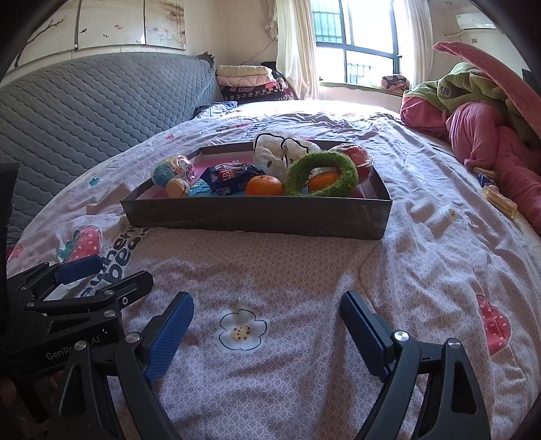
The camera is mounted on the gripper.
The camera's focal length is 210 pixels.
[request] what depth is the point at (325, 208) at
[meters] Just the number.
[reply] 0.163
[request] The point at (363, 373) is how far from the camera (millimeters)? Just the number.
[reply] 88
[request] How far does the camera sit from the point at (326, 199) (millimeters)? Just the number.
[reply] 157
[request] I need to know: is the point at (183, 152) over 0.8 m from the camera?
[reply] nope
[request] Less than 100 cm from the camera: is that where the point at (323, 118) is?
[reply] yep
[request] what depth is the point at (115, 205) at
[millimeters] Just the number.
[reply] 296
